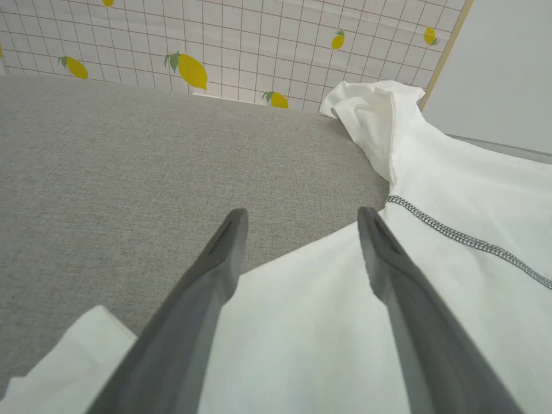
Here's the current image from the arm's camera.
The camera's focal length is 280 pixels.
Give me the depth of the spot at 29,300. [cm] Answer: Around 13.9 cm
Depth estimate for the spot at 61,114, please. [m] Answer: Around 0.265 m
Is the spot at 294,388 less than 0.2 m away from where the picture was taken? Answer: Yep
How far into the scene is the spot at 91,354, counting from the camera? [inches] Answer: Around 4.6 in
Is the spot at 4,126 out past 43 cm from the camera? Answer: Nope
